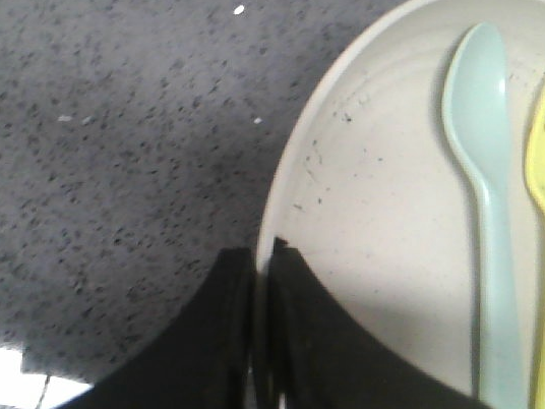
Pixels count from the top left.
the point at <73, 258> vs the point at <374, 25> nearer camera	The point at <374, 25>
estimated depth of the point at <421, 320>	169 millimeters
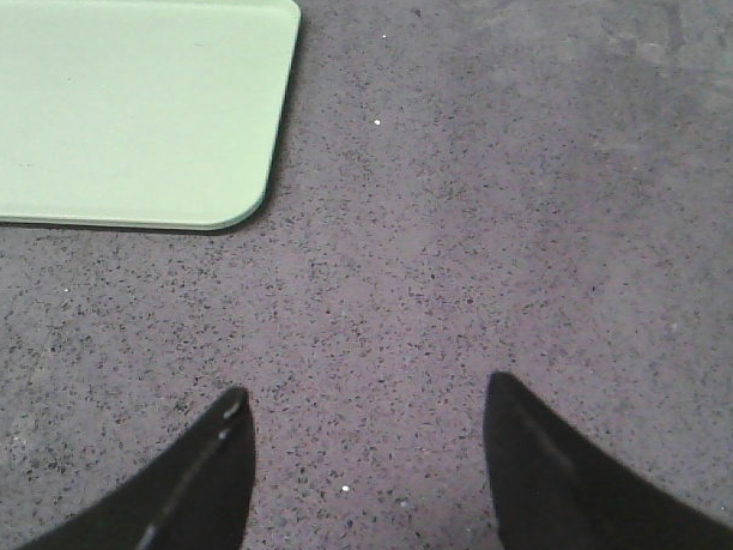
the point at <567, 294> vs the point at <55, 539> nearer camera	The point at <55, 539>
estimated depth of the point at <732, 428>	299 millimeters
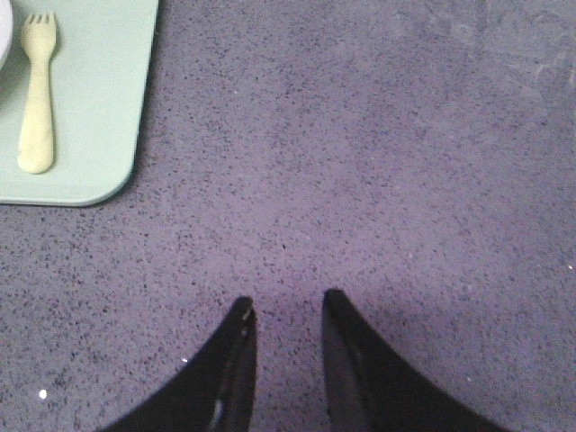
the point at <445, 306> vs the point at <180, 76> nearer camera	The point at <445, 306>
estimated depth of the point at <305, 374>	274 millimeters
